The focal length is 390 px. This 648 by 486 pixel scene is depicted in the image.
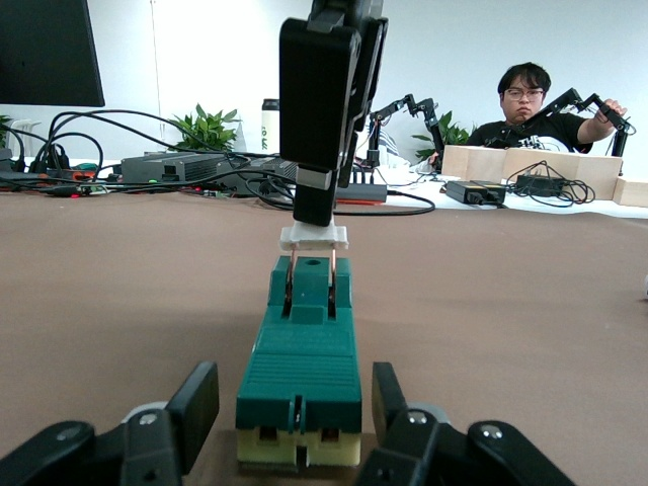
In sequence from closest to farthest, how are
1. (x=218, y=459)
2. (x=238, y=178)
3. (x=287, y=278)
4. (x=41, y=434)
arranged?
(x=41, y=434) → (x=218, y=459) → (x=287, y=278) → (x=238, y=178)

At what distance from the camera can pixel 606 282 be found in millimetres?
335

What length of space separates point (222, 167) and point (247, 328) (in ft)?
1.657

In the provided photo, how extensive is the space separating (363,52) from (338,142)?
4.9cm

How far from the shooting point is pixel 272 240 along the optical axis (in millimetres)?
424

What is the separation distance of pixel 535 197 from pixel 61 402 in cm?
86.6

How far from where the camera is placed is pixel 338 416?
132mm

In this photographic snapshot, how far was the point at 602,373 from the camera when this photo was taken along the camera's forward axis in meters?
0.204

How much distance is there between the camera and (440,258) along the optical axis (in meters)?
0.383

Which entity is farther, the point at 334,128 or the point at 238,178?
the point at 238,178

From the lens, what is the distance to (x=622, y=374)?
204 millimetres

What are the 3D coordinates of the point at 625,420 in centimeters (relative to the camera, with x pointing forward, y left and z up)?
(17.0, -13.0, -7.5)

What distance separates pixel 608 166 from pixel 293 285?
0.910 meters

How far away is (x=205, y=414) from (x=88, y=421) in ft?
0.192

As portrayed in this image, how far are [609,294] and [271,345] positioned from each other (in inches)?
11.46

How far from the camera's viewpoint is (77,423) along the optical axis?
107mm

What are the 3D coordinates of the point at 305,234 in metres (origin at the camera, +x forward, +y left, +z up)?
(0.223, 0.012, 0.007)

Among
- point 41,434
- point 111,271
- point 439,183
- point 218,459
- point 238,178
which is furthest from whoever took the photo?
point 439,183

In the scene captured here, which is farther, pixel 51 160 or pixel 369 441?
pixel 51 160

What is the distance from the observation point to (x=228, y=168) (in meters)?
0.681

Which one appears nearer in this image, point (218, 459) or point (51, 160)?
point (218, 459)

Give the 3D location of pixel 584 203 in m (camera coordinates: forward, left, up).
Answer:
(0.807, -0.535, 0.092)

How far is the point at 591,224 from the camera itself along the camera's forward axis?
0.564 metres
